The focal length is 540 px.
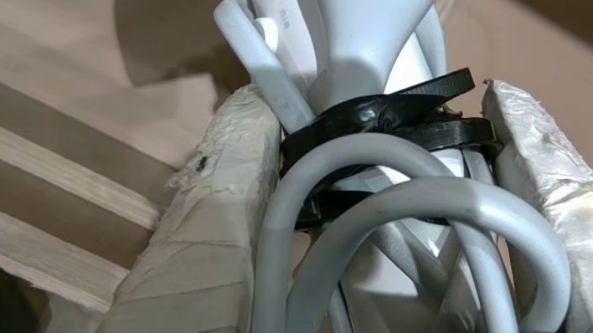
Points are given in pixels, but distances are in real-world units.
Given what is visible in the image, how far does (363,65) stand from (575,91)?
412 mm

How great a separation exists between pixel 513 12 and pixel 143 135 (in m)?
0.334

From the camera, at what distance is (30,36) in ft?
1.426

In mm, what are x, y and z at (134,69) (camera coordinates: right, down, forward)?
(-130, -80, 442)

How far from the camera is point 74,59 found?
1.439 ft

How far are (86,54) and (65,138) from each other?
0.079m

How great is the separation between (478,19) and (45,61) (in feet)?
1.183

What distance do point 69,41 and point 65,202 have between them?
6.49 inches

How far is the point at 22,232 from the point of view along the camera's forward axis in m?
0.285

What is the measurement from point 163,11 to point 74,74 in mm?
87

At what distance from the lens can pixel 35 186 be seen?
33.1cm

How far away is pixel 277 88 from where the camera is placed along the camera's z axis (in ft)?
0.416

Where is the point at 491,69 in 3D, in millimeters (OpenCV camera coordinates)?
(172, -86, 459)

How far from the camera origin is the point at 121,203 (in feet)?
1.166

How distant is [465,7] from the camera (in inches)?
17.82

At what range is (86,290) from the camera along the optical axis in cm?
26.9

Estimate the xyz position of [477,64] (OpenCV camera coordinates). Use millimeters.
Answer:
(160, -90, 460)

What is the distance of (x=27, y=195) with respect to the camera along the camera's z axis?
12.59 inches
